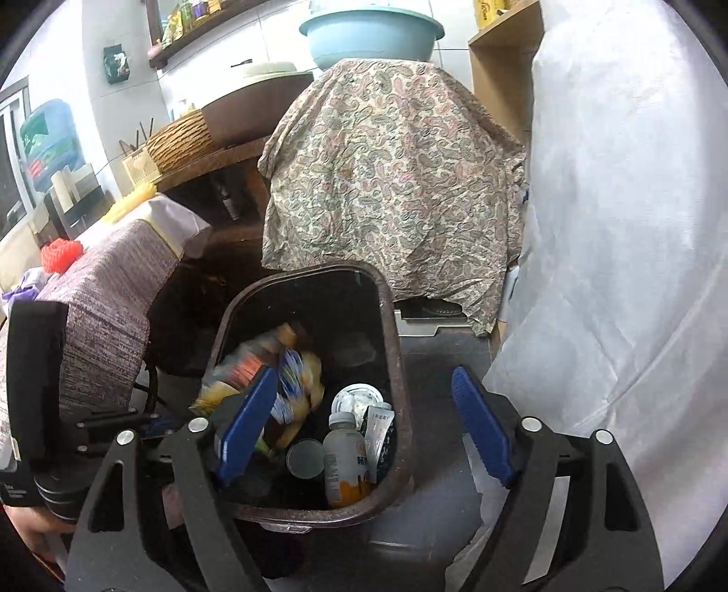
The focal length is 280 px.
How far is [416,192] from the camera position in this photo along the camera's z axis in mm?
514

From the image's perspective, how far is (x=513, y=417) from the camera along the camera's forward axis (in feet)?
0.25

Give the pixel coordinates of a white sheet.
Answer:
(614, 273)

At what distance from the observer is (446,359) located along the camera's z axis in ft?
2.61

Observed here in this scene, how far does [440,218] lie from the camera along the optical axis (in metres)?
0.56

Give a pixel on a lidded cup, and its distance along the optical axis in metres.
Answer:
(355, 398), 0.465 metres

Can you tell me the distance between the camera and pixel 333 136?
0.48 m

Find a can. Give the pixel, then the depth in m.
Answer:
(305, 457), 0.374 m

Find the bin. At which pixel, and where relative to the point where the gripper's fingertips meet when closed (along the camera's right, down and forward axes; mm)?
[393,364], offset (24, 25, 108)

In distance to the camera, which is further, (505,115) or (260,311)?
(505,115)

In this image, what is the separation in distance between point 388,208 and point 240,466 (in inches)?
21.59

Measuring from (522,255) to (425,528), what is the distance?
1.931 ft

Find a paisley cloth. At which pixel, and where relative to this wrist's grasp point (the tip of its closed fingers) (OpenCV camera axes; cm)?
(391, 183), offset (5.1, -25.5, 39.1)

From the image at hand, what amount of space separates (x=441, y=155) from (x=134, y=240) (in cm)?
52.2

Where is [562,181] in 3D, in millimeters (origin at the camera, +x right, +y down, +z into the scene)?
(182, -103, 196)

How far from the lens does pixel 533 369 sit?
10.87 inches

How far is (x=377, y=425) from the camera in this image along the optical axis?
390mm

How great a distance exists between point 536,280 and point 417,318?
0.57 metres

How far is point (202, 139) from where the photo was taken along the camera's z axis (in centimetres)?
60.0

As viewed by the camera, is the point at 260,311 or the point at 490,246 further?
the point at 490,246

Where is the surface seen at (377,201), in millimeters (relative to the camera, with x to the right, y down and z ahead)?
(26, -192, 560)

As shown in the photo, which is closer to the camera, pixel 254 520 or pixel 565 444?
pixel 565 444
